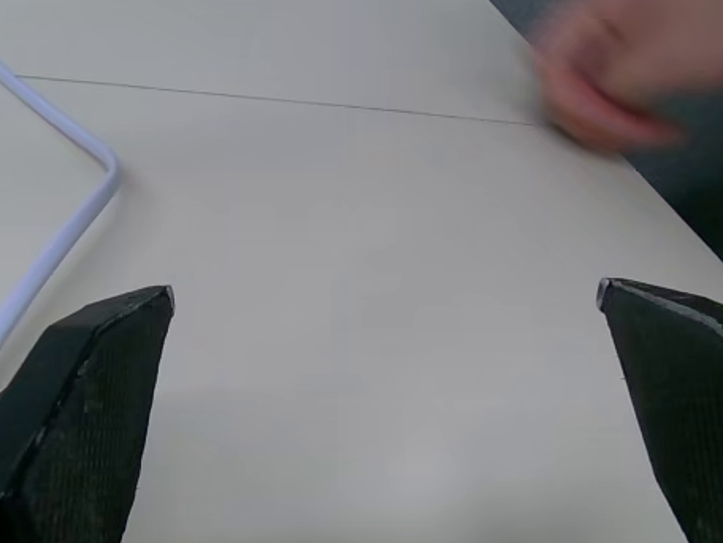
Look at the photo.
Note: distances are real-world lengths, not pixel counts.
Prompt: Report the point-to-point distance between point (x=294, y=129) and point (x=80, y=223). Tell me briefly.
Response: Close to 10.8 centimetres.

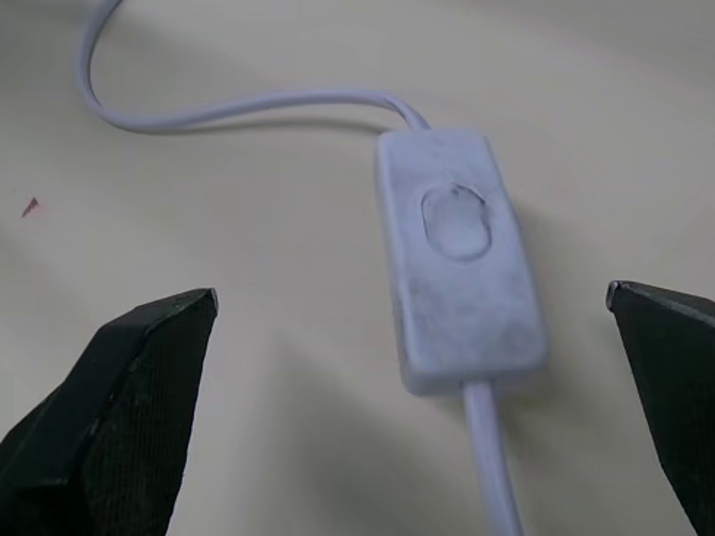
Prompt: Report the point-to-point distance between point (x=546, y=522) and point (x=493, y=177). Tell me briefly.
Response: Close to 6.6 centimetres.

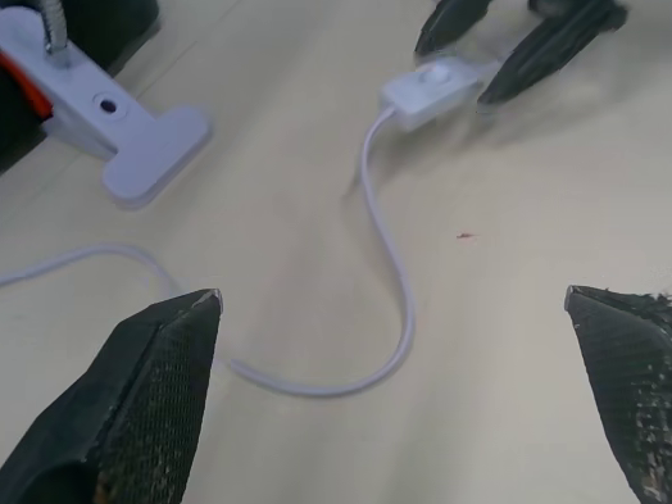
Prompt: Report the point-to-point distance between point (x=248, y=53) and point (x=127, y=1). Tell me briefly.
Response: Close to 8.5 centimetres.

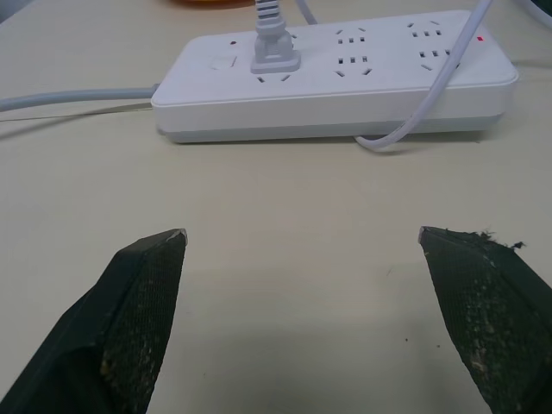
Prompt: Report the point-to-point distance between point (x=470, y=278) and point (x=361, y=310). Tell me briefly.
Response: Close to 5.0 centimetres.

